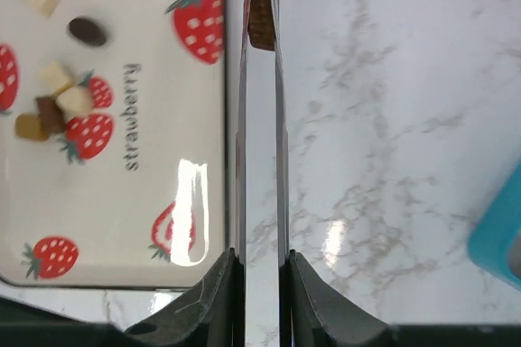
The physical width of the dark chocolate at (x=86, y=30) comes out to 2.4 cm.
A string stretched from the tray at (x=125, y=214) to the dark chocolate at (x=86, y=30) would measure 18.4 cm.
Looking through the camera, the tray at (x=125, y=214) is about 36.5 cm away.
